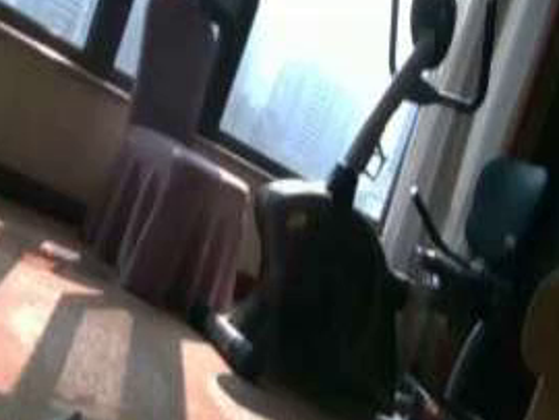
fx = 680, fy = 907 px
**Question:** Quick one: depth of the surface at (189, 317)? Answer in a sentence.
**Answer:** The camera is 8.2 ft from the surface at (189, 317).

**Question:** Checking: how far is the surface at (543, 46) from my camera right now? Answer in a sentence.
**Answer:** Its depth is about 13.5 ft.

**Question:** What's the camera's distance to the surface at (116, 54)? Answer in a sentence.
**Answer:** It's about 9.6 ft away.

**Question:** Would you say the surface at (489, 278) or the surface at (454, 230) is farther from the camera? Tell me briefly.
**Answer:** Probably the surface at (454, 230).

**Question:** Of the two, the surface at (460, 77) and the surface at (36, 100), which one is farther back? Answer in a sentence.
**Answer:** I'd go with the surface at (460, 77).

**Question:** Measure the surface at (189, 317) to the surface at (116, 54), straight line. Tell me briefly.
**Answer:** 3.3 ft

